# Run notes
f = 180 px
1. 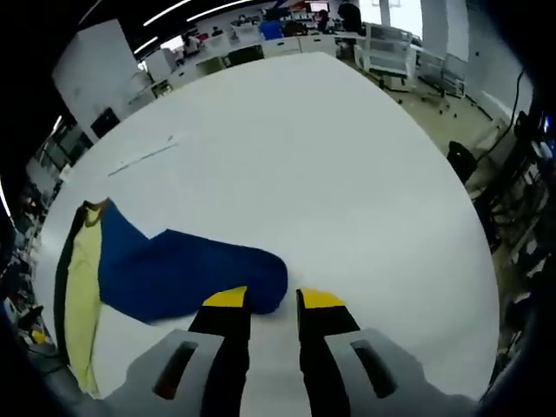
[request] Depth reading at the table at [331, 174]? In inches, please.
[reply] 7.7 inches
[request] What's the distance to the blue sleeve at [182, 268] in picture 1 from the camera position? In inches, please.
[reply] 6.6 inches
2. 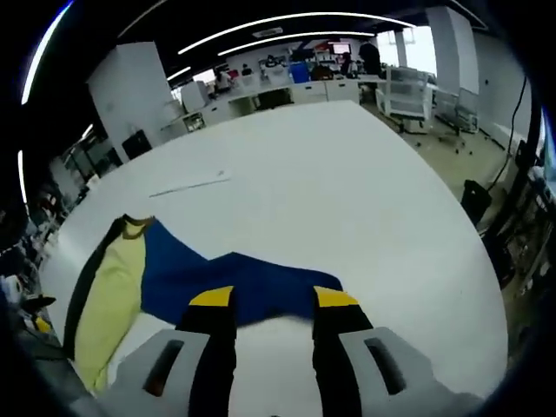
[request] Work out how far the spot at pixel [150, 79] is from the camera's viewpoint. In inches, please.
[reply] 78.9 inches
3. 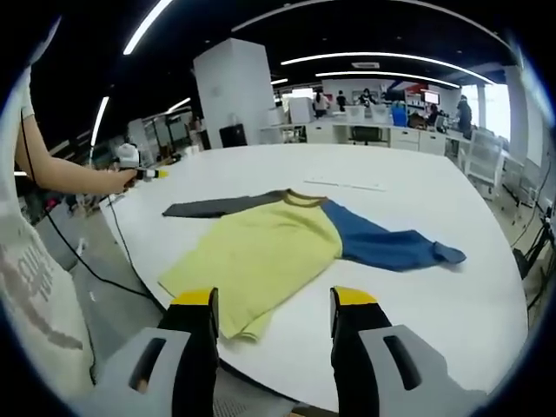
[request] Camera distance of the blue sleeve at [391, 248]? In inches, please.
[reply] 12.0 inches
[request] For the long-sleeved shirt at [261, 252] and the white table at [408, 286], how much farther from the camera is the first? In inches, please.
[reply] 5.6 inches
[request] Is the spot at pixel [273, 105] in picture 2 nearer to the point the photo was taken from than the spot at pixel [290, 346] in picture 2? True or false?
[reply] false
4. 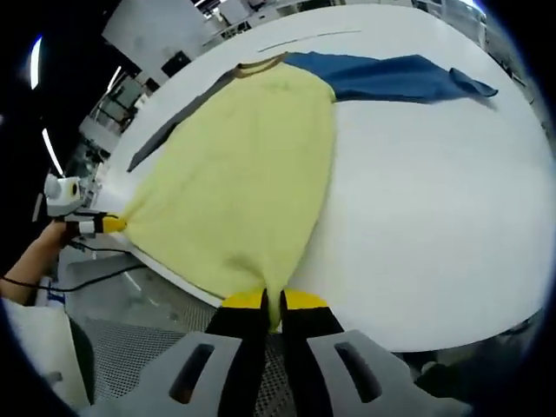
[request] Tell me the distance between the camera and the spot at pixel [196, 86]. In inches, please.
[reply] 18.2 inches
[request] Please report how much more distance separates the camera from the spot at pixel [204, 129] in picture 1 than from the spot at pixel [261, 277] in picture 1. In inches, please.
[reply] 7.0 inches
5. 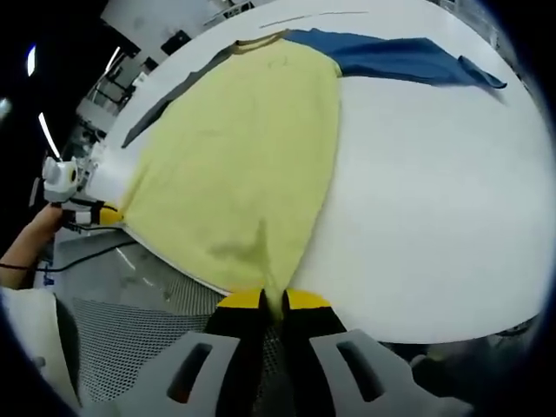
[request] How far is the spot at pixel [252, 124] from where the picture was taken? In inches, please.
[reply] 6.9 inches
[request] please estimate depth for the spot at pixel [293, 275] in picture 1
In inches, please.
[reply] 5.8 inches
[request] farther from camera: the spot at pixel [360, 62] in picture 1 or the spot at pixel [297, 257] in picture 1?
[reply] the spot at pixel [360, 62] in picture 1
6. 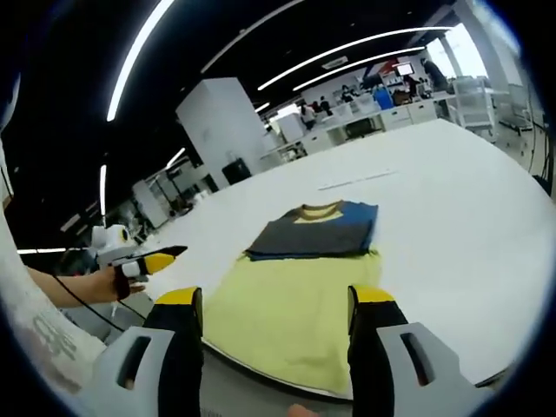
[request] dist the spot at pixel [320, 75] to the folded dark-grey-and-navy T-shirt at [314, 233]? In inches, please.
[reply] 279.7 inches
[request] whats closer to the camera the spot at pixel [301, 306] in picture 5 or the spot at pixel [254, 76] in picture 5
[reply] the spot at pixel [301, 306] in picture 5
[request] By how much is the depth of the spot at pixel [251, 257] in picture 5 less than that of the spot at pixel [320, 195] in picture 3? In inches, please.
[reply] 16.0 inches
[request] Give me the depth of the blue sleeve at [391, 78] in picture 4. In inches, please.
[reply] 6.2 inches
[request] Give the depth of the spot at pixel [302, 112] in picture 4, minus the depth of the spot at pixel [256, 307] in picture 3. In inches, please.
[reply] -2.7 inches
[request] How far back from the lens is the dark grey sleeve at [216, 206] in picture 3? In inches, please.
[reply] 22.8 inches
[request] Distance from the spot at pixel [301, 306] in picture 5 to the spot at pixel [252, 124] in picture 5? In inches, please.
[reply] 6.6 inches
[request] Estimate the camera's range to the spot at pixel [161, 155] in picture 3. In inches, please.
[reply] 233.9 inches
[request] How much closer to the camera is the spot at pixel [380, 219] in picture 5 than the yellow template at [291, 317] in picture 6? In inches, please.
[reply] 5.8 inches
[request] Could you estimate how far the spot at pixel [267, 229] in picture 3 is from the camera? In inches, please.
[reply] 17.1 inches
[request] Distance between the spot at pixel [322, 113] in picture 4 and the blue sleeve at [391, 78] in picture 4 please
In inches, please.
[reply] 4.7 inches
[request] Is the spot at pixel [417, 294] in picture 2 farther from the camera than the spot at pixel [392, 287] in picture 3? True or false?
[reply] false
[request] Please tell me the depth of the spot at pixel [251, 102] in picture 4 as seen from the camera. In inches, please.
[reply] 9.7 inches
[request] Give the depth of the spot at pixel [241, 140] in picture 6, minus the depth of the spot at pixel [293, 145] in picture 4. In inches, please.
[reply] 112.2 inches
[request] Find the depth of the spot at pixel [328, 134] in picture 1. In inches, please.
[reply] 9.3 inches
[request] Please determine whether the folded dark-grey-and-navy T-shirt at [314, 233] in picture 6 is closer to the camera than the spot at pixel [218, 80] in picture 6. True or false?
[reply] true
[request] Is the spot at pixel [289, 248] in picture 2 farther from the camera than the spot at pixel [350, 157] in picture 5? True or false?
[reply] true
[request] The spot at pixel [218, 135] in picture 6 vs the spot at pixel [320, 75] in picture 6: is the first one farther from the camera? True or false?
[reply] false
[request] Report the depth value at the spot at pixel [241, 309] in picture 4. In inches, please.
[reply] 3.4 inches
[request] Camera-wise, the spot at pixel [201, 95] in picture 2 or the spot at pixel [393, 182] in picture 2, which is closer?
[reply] the spot at pixel [393, 182] in picture 2
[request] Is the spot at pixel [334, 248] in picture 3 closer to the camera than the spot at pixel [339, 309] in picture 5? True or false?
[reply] false
